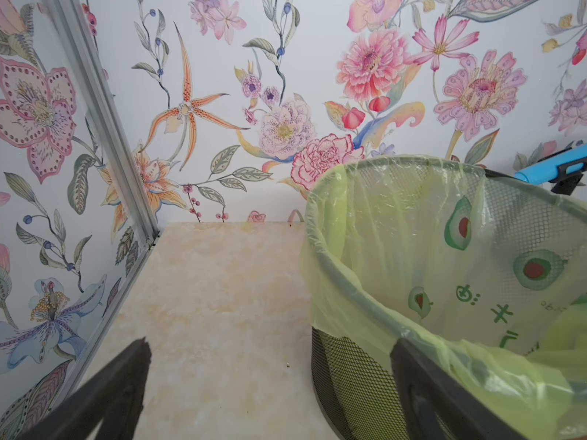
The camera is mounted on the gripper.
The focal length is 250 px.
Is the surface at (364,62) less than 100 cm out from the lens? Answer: Yes
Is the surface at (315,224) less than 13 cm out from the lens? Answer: No
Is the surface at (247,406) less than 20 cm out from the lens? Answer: No
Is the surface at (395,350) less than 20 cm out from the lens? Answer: Yes
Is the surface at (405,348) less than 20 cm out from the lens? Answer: Yes
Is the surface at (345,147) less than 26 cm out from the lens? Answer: No
